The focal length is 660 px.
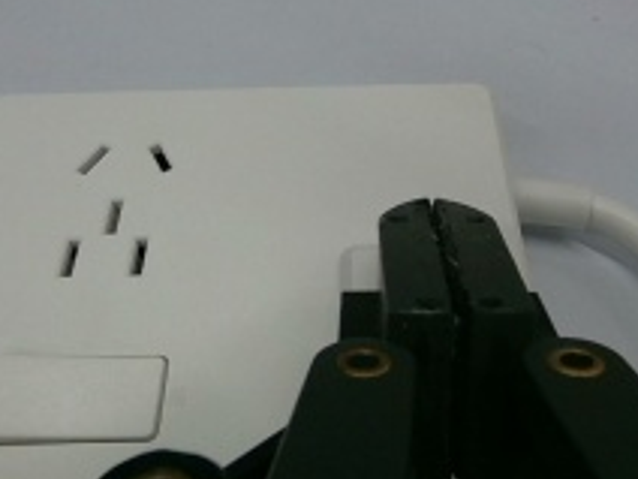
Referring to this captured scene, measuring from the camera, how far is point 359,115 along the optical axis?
0.446 feet

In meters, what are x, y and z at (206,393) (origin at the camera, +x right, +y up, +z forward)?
(-0.017, -0.024, 0.106)

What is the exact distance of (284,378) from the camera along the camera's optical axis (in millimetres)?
106

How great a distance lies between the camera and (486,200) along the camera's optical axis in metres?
0.121

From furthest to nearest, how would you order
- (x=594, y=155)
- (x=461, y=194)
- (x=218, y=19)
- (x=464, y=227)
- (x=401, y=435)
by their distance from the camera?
(x=218, y=19)
(x=594, y=155)
(x=461, y=194)
(x=464, y=227)
(x=401, y=435)

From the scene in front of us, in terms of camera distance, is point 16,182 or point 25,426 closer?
point 25,426

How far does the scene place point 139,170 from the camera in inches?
5.22

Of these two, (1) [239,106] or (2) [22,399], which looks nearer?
(2) [22,399]

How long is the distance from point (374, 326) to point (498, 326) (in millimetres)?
19

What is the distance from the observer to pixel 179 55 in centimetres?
18.7

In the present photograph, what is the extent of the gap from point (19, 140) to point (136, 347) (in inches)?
2.25

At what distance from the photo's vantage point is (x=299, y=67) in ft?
0.593

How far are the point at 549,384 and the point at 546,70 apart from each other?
13.1cm

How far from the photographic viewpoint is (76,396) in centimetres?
10.8

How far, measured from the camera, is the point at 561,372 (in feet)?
0.218

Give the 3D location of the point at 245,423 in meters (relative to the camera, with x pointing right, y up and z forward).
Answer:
(-0.011, -0.028, 0.103)

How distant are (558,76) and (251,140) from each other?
0.297 feet

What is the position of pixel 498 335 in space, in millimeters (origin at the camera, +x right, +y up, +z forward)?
(20, -11, 73)

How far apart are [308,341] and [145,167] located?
5.1 centimetres

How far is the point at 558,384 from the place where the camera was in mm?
65

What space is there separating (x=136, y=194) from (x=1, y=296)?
0.096 ft

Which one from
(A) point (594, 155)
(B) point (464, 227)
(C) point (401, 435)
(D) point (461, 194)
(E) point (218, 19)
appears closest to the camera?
(C) point (401, 435)

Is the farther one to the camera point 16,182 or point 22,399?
point 16,182
